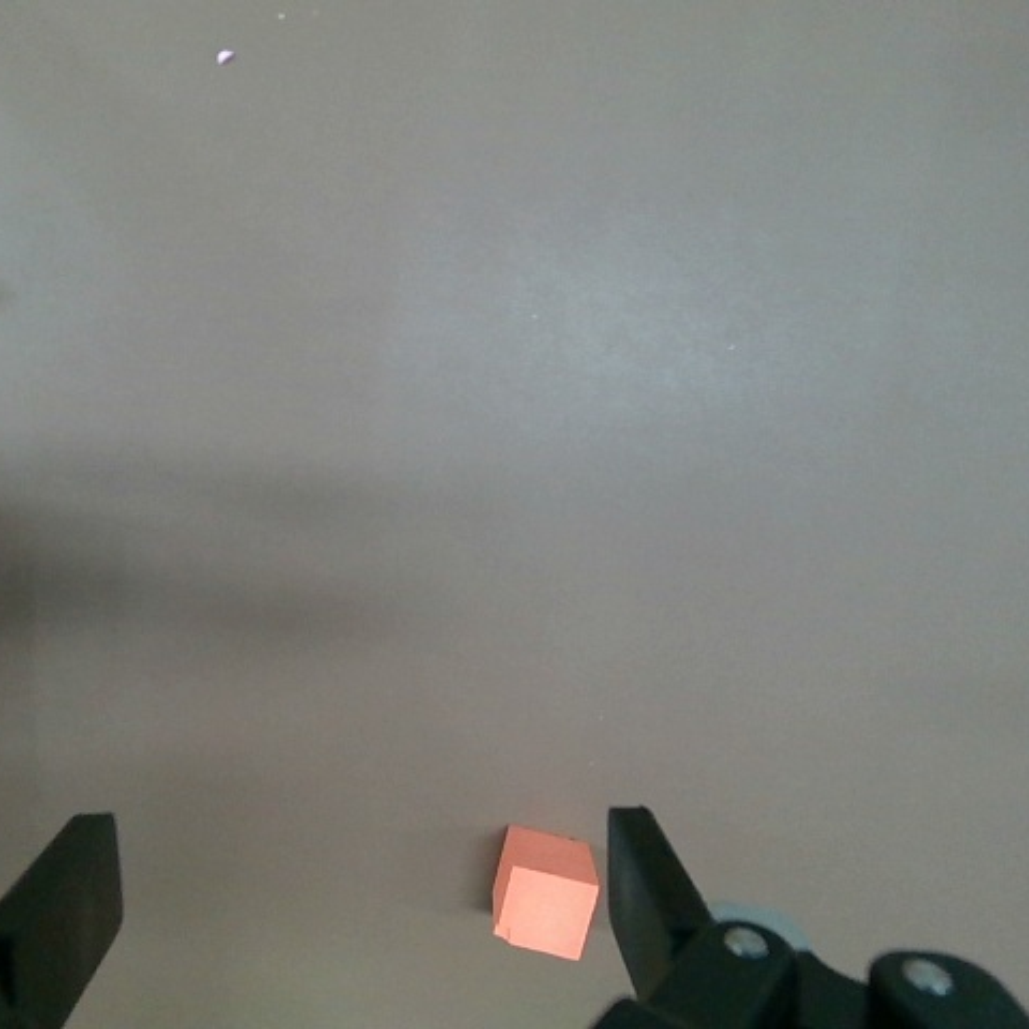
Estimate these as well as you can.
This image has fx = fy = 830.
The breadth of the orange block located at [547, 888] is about 6.9 centimetres.
